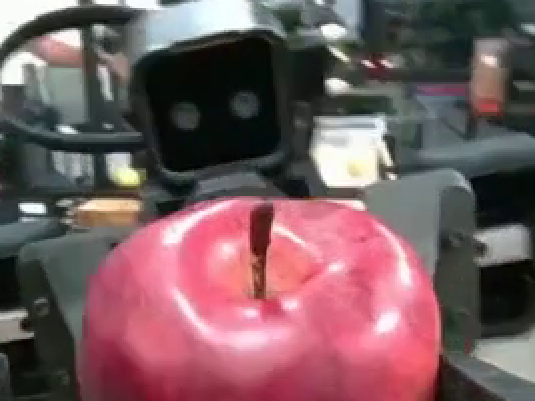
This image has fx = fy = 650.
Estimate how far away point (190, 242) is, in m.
0.106
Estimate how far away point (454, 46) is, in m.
3.865
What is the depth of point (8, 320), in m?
0.206
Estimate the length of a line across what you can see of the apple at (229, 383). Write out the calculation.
Physical size ≈ 5.8 cm
Endpoints: (80, 371), (434, 400)
Size in pixels = sqrt((434 - 80)^2 + (400 - 371)^2) = 355 px
